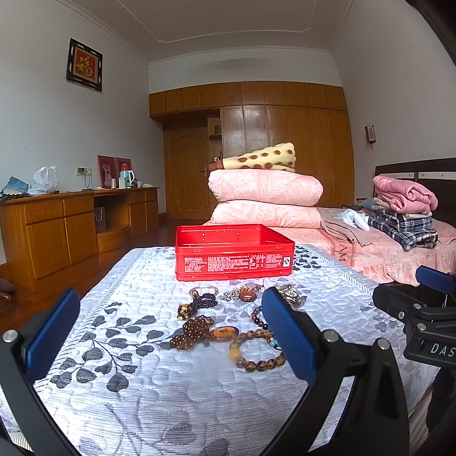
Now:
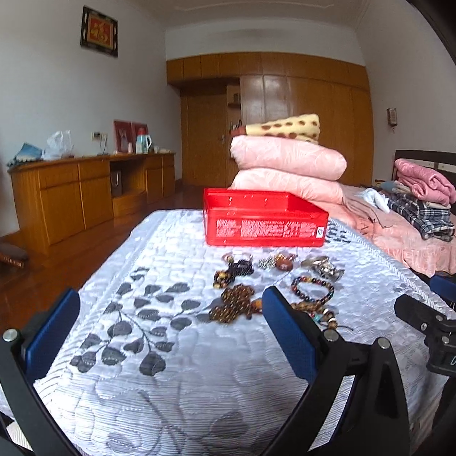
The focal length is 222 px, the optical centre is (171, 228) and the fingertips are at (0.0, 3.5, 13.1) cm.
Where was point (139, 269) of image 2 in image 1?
[113, 304]
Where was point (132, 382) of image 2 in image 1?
[100, 396]
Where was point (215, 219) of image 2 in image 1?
[183, 257]
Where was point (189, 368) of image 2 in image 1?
[149, 387]
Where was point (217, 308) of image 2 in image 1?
[176, 337]
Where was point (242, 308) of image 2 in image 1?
[199, 337]
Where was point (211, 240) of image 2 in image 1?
[180, 276]
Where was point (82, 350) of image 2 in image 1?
[60, 371]
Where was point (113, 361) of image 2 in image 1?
[86, 380]
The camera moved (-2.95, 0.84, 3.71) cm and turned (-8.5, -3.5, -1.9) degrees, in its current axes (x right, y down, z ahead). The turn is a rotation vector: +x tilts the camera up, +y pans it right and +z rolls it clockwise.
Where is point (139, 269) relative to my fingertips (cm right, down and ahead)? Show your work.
In image 1: (113, 304)
Lens distortion: too large to triangulate
Depth: about 31.7 cm
Right of the camera: about -4.7 cm
Down from the camera: about 6.0 cm
From the fingertips = (right, down, depth) - fingertips = (-4.7, 6.0, 31.7) - (0.0, 3.5, 13.1) = (-4.7, 2.5, 18.6) cm
Would the fingertips close on that exact spot? no
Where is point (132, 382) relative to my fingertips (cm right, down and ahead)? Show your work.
In image 1: (100, 396)
Lens distortion: too large to triangulate
Depth: about 13.9 cm
Right of the camera: about -3.0 cm
Down from the camera: about 11.8 cm
From the fingertips = (right, down, depth) - fingertips = (-3.0, 11.8, 13.9) - (0.0, 3.5, 13.1) = (-3.0, 8.3, 0.8) cm
Would the fingertips close on that exact spot? no
